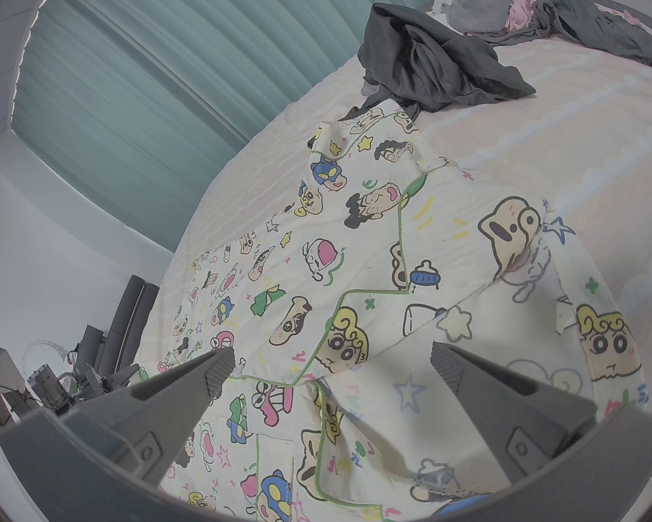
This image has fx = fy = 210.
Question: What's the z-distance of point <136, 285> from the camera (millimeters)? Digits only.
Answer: 1623

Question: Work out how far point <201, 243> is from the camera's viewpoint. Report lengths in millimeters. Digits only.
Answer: 583

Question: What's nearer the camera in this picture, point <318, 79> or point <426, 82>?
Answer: point <426, 82>

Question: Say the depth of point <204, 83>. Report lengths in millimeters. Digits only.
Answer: 934

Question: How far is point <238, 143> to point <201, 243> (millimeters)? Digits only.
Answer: 1083

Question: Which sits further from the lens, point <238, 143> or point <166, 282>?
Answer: point <238, 143>

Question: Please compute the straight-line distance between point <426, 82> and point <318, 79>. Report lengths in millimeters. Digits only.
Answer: 1238

